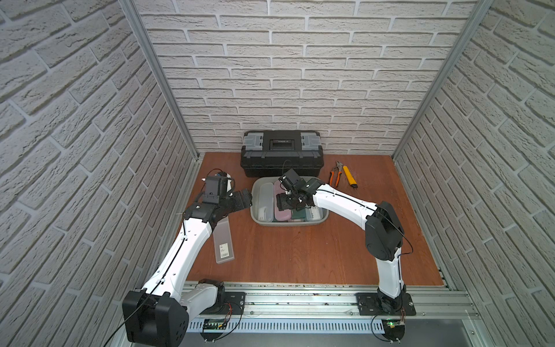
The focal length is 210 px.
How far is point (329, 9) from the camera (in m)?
0.727
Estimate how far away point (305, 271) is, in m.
0.835
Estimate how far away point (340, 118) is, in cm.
108.4
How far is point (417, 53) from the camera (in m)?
0.841
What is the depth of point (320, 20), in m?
0.751
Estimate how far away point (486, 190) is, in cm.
70.0
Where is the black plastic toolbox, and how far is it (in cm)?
(286, 152), 99.8 cm
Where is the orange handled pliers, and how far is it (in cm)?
(338, 166), 117.1 cm
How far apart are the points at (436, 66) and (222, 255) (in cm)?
117.9
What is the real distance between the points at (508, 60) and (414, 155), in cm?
52.6
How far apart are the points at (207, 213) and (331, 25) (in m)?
0.777
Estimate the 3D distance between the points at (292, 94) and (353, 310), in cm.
91.6
